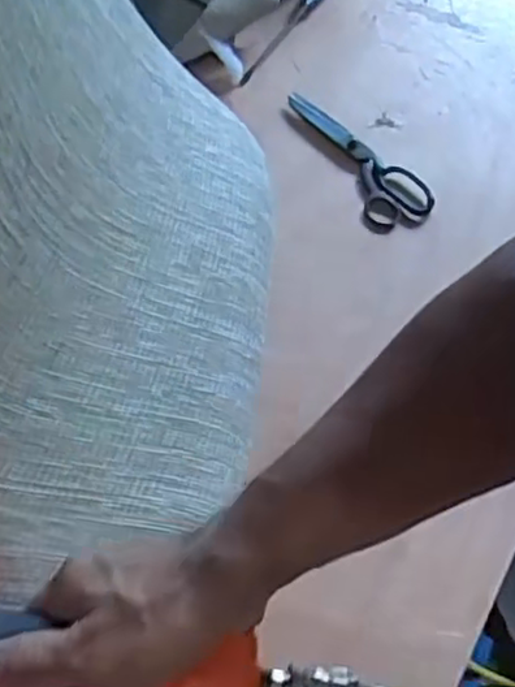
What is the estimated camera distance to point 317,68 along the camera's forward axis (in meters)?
0.824

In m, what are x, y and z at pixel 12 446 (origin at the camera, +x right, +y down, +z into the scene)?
(-0.142, 0.057, 0.504)

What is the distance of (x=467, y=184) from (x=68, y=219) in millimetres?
396

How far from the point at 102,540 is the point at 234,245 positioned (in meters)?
0.231

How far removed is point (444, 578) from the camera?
60.7 cm

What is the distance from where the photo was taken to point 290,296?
0.700 metres

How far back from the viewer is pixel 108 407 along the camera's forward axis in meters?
0.541

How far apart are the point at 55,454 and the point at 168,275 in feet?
0.471

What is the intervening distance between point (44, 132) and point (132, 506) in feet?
0.780

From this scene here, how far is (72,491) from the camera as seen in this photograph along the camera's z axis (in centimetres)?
52.4

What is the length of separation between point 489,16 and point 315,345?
0.436 m

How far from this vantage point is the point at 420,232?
0.733 m

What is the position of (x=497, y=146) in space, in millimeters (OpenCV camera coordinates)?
(235, -192, 768)

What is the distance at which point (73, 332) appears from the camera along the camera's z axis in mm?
528

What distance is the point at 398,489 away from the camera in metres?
0.389

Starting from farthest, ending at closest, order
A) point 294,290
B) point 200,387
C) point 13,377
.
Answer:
point 294,290 > point 200,387 > point 13,377

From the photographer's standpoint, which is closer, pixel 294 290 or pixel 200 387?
pixel 200 387

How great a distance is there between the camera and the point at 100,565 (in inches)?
16.25

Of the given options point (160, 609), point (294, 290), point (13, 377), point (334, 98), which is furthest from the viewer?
point (334, 98)

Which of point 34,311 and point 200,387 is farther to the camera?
point 200,387

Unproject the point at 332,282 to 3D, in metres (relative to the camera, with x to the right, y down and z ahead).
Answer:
(0.066, -0.054, 0.710)

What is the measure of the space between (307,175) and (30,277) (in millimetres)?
345

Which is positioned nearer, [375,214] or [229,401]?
[229,401]
